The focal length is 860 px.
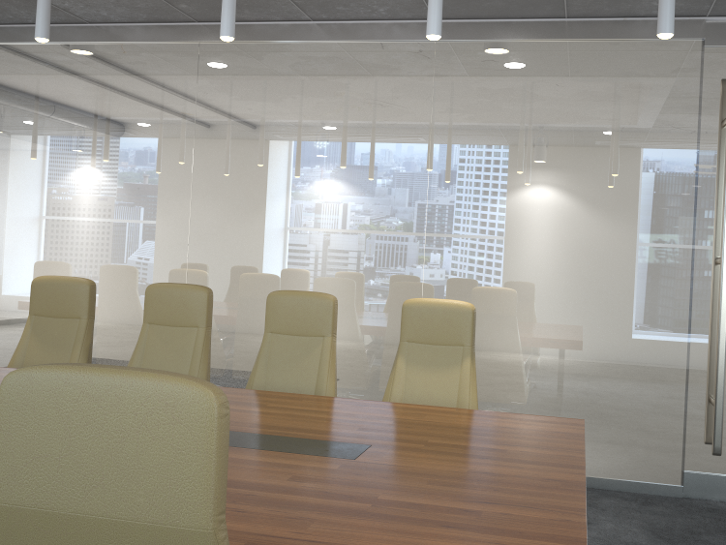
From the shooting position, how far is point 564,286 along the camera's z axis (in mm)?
6431

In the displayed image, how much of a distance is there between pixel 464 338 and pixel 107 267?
12.2 ft

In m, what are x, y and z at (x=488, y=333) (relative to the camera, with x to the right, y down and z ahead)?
(0.96, 0.47, 6.58)

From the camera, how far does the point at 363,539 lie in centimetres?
225

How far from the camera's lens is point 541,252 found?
6.47 m

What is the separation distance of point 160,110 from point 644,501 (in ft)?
16.1

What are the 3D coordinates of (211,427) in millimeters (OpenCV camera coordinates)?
(-258, 264, 1480)

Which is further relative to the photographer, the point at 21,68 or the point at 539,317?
the point at 21,68

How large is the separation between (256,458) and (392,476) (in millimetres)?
507

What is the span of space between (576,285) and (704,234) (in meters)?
0.99

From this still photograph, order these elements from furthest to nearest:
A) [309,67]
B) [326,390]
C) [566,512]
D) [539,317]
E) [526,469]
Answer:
[309,67], [539,317], [326,390], [526,469], [566,512]

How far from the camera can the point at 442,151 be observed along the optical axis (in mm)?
6655

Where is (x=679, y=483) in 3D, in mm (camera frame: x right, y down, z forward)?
(2302, 1536, 6238)

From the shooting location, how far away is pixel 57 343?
5432 mm

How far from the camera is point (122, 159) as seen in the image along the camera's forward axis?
7339mm

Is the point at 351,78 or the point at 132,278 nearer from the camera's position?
the point at 351,78

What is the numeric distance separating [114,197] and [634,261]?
4294mm

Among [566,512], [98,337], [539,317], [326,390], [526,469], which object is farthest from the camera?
[98,337]

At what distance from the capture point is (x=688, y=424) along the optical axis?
6251 mm

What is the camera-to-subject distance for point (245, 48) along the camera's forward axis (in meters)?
7.06

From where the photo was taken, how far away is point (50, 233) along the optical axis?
7.51 meters

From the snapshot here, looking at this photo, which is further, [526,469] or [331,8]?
[331,8]

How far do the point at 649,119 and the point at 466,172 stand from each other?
1409 millimetres
